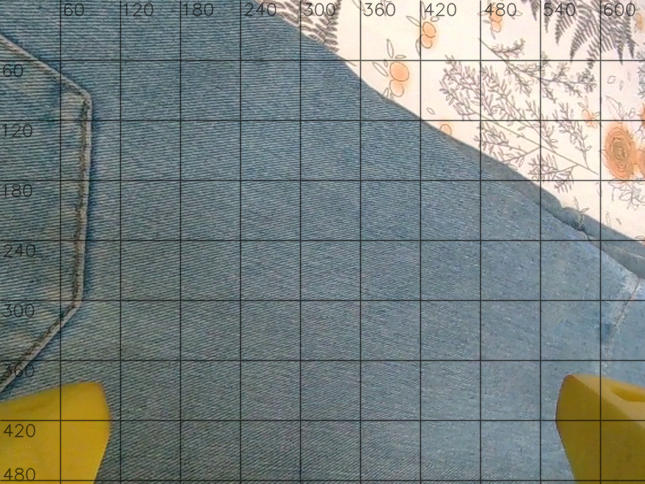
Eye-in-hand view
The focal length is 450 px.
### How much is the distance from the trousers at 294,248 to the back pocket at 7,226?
Around 3.9in, point to point.

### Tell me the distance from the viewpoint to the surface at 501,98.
Roughly 11.1in.

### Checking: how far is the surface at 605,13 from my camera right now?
I'd say 13.6in.

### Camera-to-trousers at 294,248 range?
That's 7.2in.

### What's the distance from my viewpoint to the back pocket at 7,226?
It's 5.4in away.

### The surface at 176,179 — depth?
Its depth is about 6.4in.

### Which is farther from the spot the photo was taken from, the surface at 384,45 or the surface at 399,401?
My answer is the surface at 384,45.

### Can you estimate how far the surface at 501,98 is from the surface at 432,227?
I'd say 4.7in.

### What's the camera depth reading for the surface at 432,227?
Approximately 8.7in.

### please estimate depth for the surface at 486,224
It's about 9.3in away.

